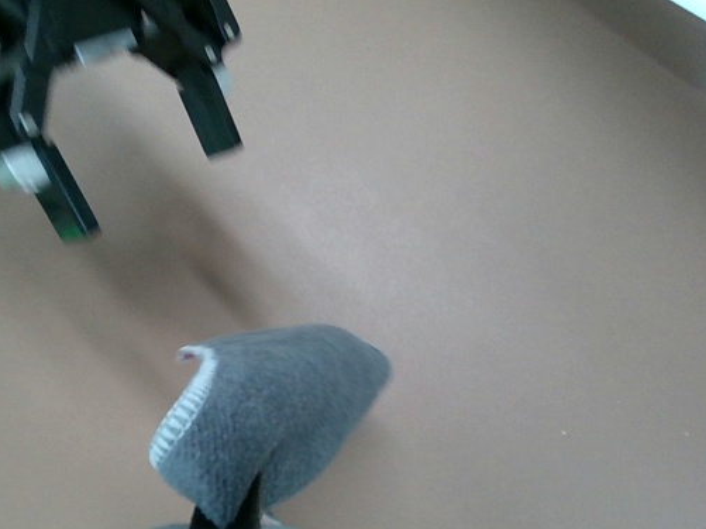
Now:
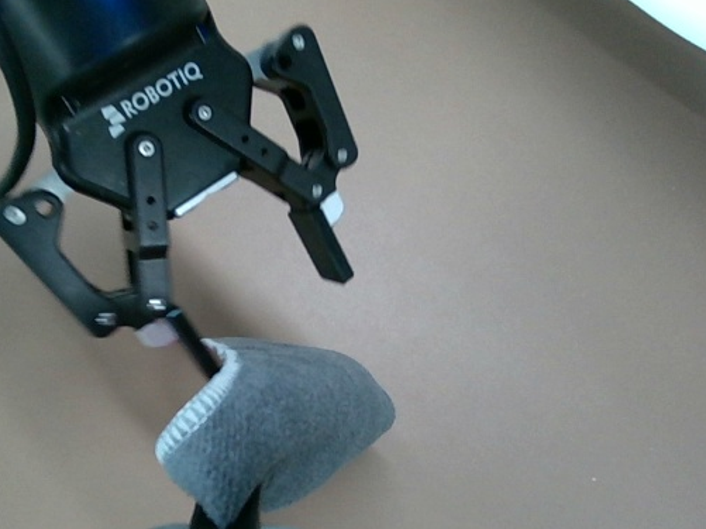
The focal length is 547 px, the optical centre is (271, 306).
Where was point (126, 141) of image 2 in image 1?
moved
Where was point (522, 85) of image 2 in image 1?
[497, 44]
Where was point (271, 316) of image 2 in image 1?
[249, 280]
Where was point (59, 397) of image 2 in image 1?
[42, 364]
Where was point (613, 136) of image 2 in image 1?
[587, 94]
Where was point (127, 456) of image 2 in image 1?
[110, 420]
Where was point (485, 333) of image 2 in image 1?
[460, 293]
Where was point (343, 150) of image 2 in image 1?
moved
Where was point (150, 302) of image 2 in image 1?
moved
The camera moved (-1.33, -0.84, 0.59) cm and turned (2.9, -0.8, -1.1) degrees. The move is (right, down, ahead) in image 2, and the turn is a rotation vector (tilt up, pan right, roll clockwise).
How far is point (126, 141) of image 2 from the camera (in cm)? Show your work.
Same point in image 1: it moved, so can't triangulate
Depth ≈ 20.2 cm
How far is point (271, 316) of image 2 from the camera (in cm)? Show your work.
Same point in image 1: (249, 280)
Lens distortion: small
With the camera's turn undone = (249, 280) rotated by (-2.9, 0.8, 1.1) degrees = (257, 307)
Shift in x = 257 − 271 = -14 px
Pixels from centre = 257 − 271 = -14 px
Depth = (focal length × move right − pixels from centre × move ahead) ÷ shift = (547 × (-1.33) − (-14) × 0.59) ÷ (-14) = (-727.51 − (-8.26)) ÷ (-14) = -719.25 ÷ (-14) = 51.4 cm
